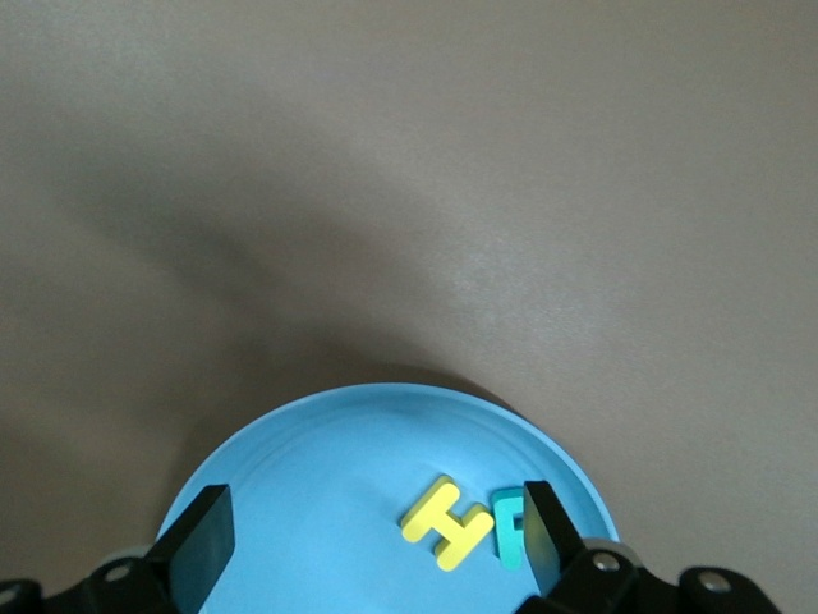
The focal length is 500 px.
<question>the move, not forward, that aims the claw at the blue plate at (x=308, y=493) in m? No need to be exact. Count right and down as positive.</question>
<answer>-0.03, 0.03</answer>
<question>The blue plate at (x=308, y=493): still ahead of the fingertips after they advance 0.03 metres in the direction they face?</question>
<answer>yes</answer>
